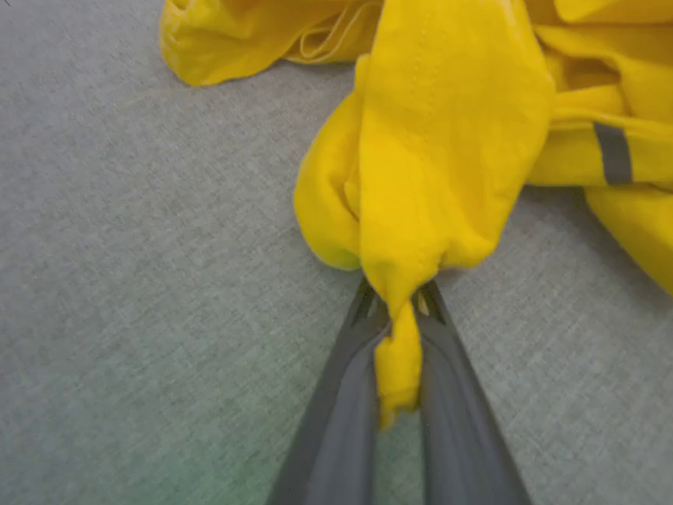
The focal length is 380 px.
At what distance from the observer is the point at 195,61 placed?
14.3 cm

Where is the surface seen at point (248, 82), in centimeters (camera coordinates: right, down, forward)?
(-3.3, -6.5, 14.7)

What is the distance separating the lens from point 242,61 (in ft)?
0.477

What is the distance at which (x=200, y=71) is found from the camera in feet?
0.476

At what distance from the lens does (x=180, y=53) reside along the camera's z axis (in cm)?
14.0

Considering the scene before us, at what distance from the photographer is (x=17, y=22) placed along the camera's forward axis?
6.54 inches

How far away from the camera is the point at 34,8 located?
16.9 cm

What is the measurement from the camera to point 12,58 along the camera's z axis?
15.7 cm

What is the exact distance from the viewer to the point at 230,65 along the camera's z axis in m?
0.145

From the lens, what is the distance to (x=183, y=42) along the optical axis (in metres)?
0.138
